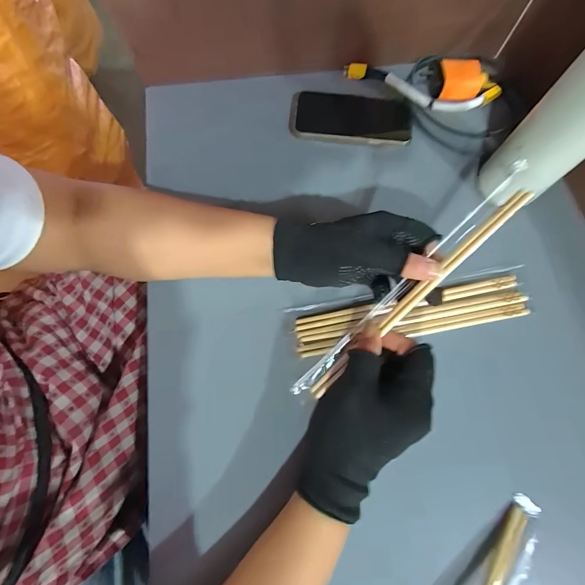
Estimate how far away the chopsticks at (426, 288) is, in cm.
26.9
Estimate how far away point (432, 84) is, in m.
0.413
